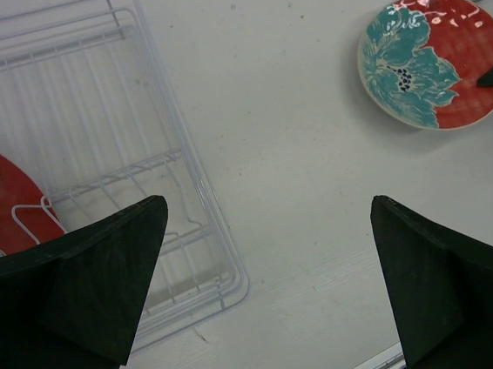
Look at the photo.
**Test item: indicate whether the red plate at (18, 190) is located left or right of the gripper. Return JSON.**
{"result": "left"}

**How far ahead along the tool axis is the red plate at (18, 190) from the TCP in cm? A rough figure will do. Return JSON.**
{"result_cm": 12}

